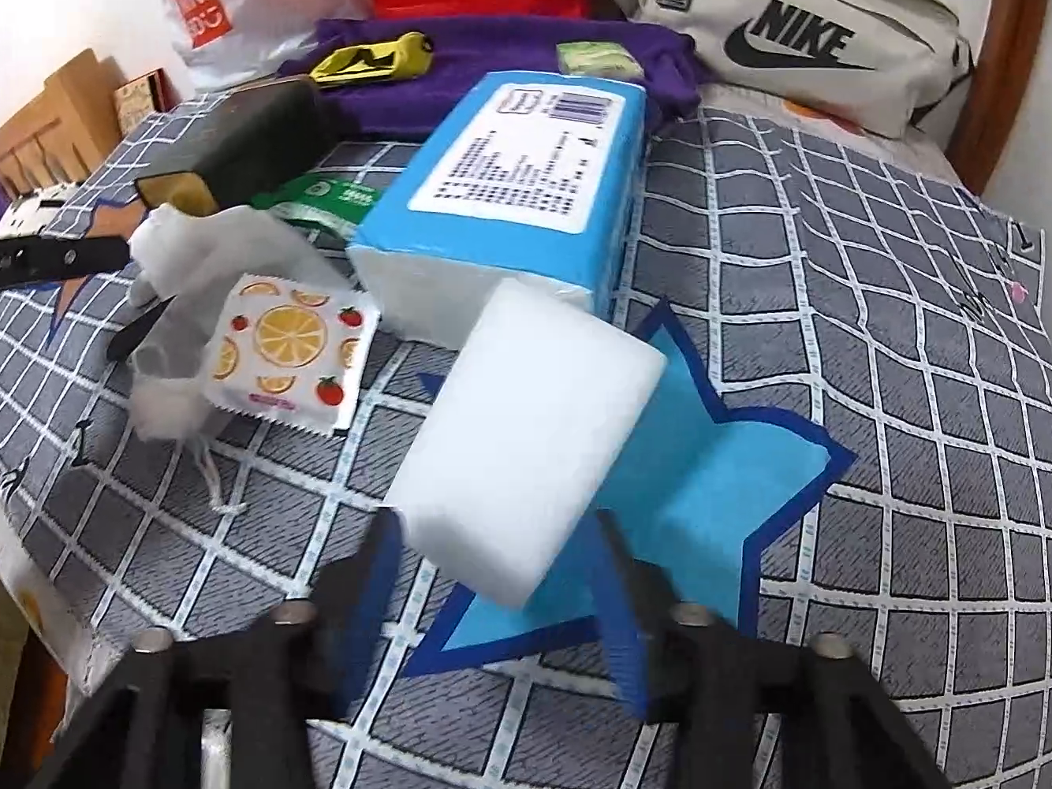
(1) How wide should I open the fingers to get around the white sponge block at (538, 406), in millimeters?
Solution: 49
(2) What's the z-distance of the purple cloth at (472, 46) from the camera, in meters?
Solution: 0.377
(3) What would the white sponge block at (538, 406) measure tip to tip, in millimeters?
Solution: 79
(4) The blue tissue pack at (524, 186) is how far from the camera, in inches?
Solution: 6.4
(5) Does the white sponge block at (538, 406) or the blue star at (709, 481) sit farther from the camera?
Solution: blue star
